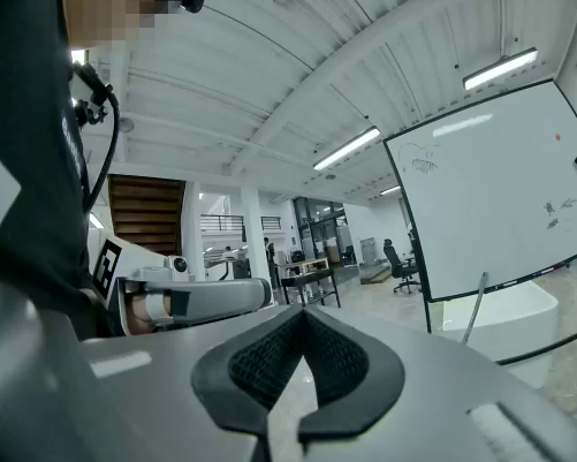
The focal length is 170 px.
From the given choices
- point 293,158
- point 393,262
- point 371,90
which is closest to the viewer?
point 371,90

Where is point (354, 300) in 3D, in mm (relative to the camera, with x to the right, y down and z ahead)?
(1430, 1558, 3593)

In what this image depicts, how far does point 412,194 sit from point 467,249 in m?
0.372

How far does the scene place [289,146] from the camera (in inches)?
100.56

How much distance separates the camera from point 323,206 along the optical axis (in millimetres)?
5475

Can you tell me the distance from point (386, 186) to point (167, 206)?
5.359 meters

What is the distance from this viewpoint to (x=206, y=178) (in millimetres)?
2602

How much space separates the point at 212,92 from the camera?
140.0 cm

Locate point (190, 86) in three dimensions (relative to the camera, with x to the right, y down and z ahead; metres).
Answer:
(-0.984, -1.357, 1.265)

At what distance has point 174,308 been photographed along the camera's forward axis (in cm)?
12.2

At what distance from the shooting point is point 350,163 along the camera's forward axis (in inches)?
122.84

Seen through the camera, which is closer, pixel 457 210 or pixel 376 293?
pixel 457 210

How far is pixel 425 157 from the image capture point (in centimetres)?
67.0

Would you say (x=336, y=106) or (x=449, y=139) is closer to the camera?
(x=449, y=139)

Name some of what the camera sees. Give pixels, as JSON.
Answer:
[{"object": "handle", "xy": [477, 302]}, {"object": "whiteboard", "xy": [502, 191]}]

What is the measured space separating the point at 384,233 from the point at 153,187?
6041 millimetres

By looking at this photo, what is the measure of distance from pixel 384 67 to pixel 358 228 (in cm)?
484.4

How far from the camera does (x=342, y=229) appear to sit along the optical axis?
213.17 inches
